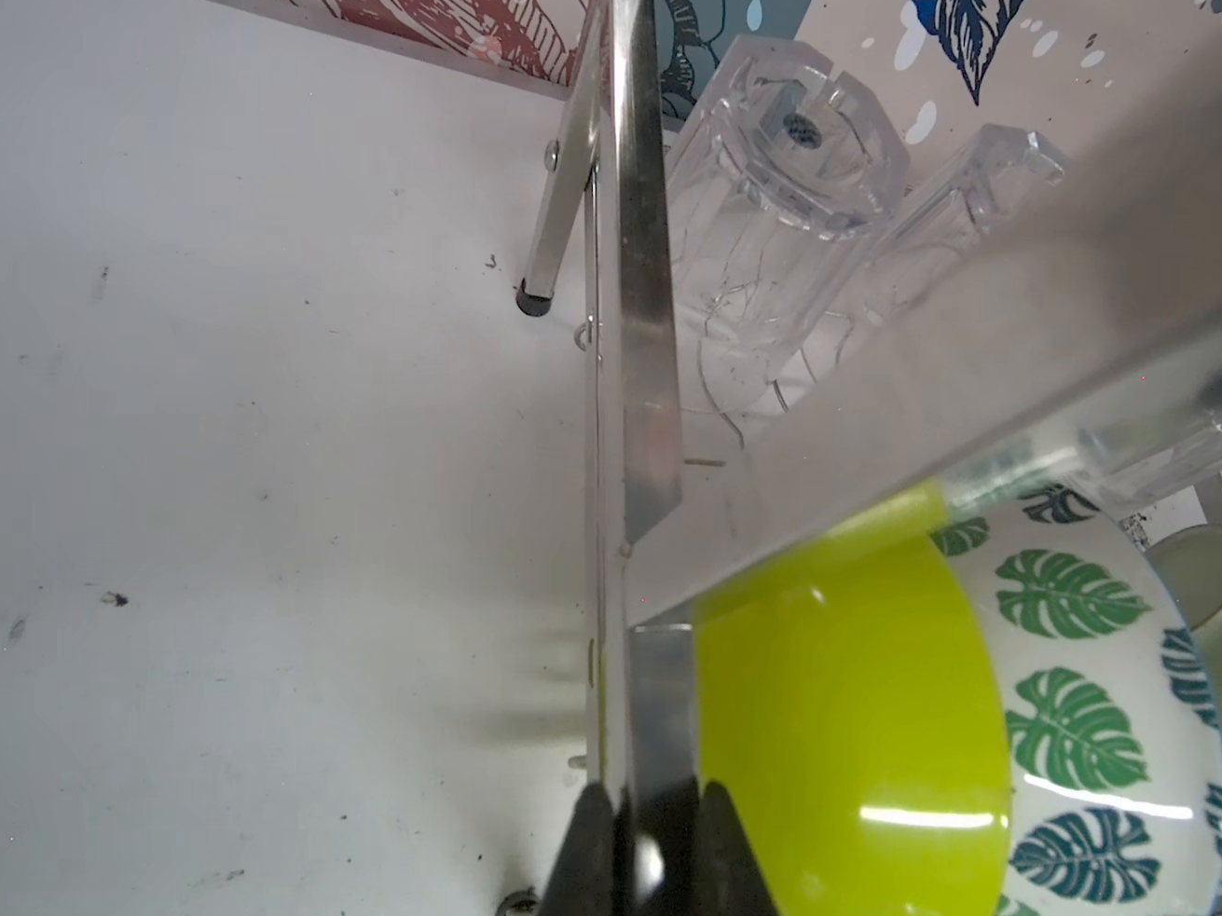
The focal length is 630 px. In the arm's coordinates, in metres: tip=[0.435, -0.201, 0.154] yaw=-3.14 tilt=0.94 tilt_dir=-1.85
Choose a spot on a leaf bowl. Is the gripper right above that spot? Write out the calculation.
Leaf bowl: at (1116, 859)
Going straight down, the gripper lands at: (645, 815)
Offset right in the picture ≈ 0.095 m
Offset up in the picture ≈ -0.009 m
Picture right, in the arm's axes = (cos(yaw), sin(yaw)) = (cos(-3.14), sin(-3.14)) = (-1.000, -0.002)
Picture up, in the arm's axes = (-sin(yaw), cos(yaw)) = (0.002, -1.000)
Move = offset right × picture right + offset up × picture up = 0.095 × (-1.000, -0.002) + (-0.009) × (0.002, -1.000) = (-0.095, 0.009) m
Target = tip + move = (0.435, -0.201) + (-0.095, 0.009) = (0.340, -0.192) m
Distance to move = √((-0.095)² + 0.009²) = 0.095 m
Lined up (within 0.02 m)? 0.095 ≥ 0.02, so no
